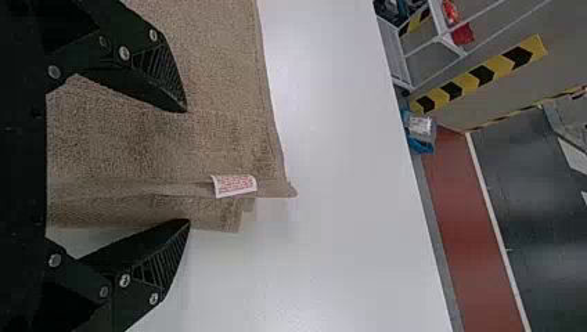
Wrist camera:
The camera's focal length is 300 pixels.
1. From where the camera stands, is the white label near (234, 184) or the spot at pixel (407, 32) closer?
The white label near (234, 184).
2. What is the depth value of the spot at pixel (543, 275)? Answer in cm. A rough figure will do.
285 cm.
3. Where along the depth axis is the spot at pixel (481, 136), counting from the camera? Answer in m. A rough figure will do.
3.03 m.
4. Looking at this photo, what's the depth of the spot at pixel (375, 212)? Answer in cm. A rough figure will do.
31 cm.
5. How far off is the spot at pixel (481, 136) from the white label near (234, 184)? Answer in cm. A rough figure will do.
342 cm.
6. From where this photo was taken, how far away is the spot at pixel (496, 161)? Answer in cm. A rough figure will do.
309 cm.
